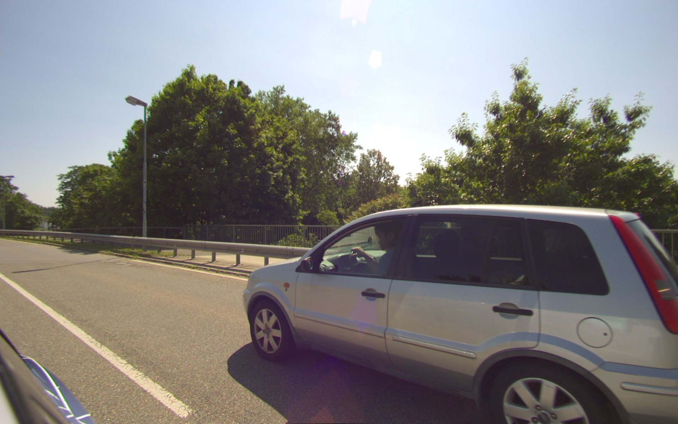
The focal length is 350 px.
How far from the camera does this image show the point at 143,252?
1470 cm

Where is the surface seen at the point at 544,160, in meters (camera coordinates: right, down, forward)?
(6.22, -1.46, 10.41)

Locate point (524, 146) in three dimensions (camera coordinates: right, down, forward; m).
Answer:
(5.83, -1.90, 10.79)

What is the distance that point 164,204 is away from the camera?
79.4 ft

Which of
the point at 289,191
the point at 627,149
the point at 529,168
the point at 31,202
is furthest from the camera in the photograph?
the point at 31,202

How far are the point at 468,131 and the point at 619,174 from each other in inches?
234

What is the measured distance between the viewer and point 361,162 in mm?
53215

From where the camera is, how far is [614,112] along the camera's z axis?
12607 mm

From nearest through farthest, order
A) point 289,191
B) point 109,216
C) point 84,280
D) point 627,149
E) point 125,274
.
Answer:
point 84,280, point 125,274, point 627,149, point 289,191, point 109,216

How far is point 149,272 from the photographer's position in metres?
9.89

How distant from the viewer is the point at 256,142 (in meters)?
23.0

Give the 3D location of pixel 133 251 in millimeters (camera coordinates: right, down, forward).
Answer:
(-8830, 1723, 15547)

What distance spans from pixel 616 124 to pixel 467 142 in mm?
5024

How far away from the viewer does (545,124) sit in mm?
11985

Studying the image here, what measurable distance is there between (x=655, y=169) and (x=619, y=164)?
7.46 ft

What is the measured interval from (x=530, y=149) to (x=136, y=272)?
13.0m

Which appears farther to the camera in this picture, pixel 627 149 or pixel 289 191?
pixel 289 191

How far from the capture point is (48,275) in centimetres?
981

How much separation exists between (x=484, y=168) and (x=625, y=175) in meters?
5.17

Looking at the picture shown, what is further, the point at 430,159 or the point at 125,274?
the point at 430,159

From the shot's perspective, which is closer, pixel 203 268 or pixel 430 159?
pixel 203 268

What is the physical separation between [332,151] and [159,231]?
21.0 m

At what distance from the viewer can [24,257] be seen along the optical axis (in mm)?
14844
